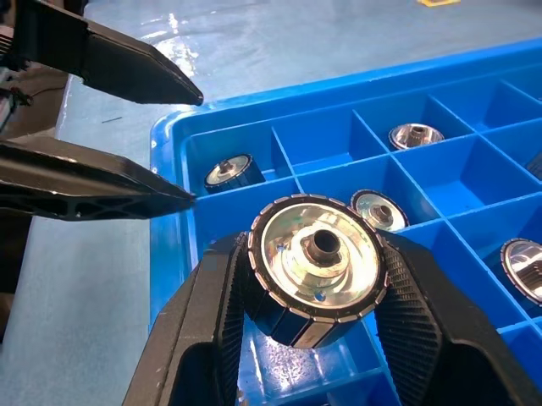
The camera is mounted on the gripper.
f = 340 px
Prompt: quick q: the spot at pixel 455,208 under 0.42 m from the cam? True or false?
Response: True.

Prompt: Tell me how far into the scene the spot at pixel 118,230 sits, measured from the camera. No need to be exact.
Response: I'd say 0.22 m.

